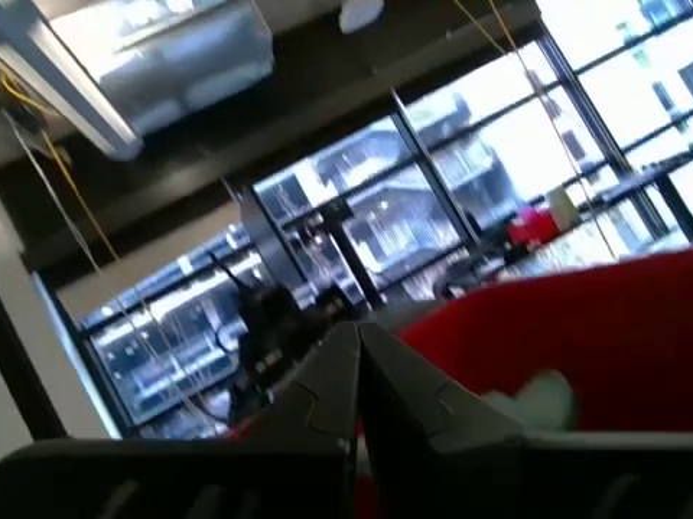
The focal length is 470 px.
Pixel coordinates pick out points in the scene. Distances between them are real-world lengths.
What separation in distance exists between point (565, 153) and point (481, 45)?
1154 mm

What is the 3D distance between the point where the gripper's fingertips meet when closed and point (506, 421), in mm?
50

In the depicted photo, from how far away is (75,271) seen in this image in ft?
11.517

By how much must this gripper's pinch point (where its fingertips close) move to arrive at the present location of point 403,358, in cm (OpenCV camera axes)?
(0.7, -0.1, -2.5)

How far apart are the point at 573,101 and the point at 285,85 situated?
2472 mm

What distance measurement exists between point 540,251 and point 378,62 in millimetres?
2144

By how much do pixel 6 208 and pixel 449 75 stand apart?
3710 mm

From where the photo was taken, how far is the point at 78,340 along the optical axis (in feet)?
11.253

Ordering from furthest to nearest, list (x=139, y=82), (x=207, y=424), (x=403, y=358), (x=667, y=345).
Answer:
1. (x=207, y=424)
2. (x=139, y=82)
3. (x=667, y=345)
4. (x=403, y=358)

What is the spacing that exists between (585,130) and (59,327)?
455.1cm

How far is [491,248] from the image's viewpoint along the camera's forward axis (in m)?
2.793

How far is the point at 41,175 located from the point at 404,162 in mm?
2861

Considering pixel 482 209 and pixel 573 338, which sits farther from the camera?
pixel 482 209

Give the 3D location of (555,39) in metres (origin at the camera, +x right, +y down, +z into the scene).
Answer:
(1.787, -1.893, 4.135)

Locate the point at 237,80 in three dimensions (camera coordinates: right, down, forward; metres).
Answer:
(-0.798, -1.316, 3.377)

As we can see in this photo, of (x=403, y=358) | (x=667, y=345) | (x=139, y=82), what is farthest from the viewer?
(x=139, y=82)

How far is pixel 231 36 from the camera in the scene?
112.93 inches

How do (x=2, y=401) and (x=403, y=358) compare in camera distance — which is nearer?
(x=403, y=358)

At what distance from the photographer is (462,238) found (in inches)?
154.23

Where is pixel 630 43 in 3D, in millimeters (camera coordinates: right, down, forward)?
(2462, -1880, 4227)

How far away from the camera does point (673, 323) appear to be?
0.405 m

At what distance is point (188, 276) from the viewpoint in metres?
3.628

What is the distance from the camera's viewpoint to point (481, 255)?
282.7 cm

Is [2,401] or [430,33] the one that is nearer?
[2,401]

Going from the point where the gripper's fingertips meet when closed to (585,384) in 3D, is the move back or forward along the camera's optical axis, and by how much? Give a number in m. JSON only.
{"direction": "forward", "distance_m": 0.437}

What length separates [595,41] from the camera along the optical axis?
4192mm

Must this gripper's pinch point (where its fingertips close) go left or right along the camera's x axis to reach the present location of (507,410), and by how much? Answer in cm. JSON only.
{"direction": "right", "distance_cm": 15.0}
